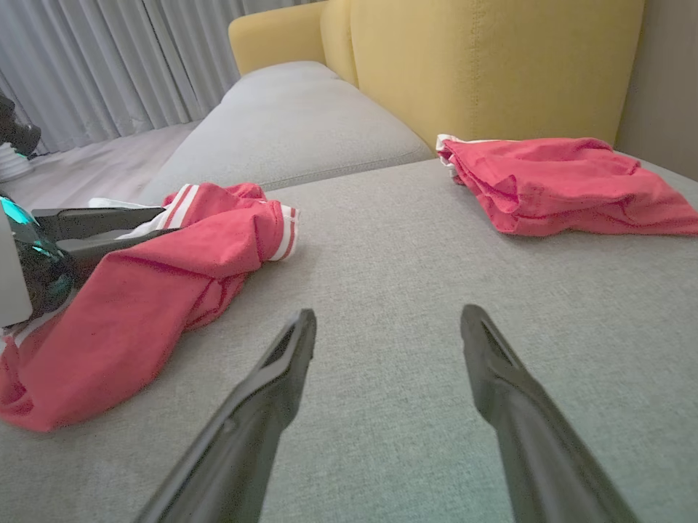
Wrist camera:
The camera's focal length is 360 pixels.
| range to pixel (x=77, y=396) | 190 millimeters |
| pixel (x=70, y=149) camera distance | 3406 millimeters |
| less depth (pixel (x=584, y=326) vs pixel (x=147, y=150)) | pixel (x=584, y=326) |
| pixel (x=487, y=95) depth from viewpoint | 565 millimeters |
| measured depth of pixel (x=669, y=86) | 521 millimeters |
| pixel (x=125, y=402) camera depth | 208 millimeters |
| spatial distance pixel (x=584, y=326) to pixel (x=70, y=149) | 4244 millimeters |
